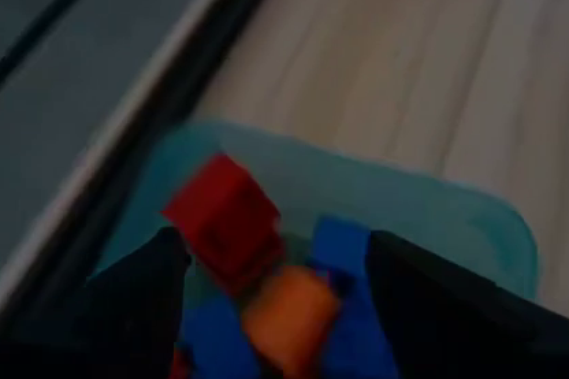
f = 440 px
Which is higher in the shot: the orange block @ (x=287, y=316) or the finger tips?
The finger tips.

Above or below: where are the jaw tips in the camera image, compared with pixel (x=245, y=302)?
Above.

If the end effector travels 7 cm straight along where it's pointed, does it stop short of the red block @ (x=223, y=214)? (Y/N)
N.

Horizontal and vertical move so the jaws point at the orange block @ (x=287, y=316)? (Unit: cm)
Right by 0.6 cm, then down by 4.3 cm.

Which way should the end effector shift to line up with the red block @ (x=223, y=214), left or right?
Left.

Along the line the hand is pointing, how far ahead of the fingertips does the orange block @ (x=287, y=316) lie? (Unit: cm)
3.2 cm.

